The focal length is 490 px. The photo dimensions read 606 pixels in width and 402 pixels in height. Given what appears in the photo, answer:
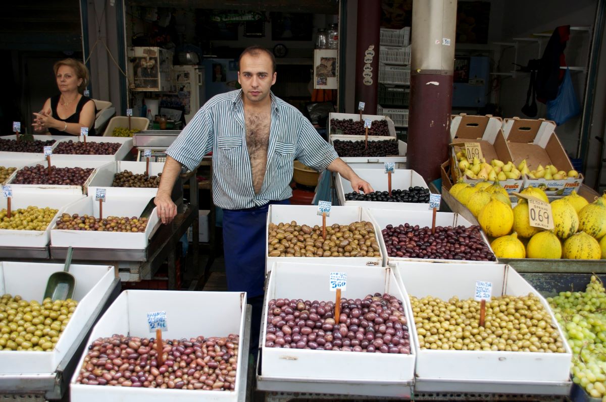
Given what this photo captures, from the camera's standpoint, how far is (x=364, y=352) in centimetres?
182

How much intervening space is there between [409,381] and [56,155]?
3.67 metres

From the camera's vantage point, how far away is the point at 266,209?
3168 millimetres

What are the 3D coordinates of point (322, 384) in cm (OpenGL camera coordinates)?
(7, -68, -181)

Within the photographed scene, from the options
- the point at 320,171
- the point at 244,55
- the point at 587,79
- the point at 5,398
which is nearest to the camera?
the point at 5,398

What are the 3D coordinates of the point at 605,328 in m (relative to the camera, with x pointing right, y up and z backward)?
(1.46, -0.62, -2.37)

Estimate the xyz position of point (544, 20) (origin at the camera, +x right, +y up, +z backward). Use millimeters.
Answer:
(4168, 3118, -8484)

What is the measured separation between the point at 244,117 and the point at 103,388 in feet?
5.85

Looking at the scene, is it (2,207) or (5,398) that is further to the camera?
(2,207)

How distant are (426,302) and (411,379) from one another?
511 mm

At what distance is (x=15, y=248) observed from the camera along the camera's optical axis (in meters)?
2.94

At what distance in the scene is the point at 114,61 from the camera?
23.2 ft

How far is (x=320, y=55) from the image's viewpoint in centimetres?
720

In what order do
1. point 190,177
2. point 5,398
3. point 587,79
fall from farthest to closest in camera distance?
point 587,79, point 190,177, point 5,398

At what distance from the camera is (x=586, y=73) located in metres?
6.68

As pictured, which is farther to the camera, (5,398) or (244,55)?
(244,55)

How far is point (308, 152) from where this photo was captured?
333cm

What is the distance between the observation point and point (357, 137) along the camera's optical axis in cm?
536

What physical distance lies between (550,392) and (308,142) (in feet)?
6.69

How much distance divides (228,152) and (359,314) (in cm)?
138

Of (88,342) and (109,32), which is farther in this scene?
(109,32)

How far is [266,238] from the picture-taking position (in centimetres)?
270

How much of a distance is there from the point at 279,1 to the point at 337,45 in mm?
1042
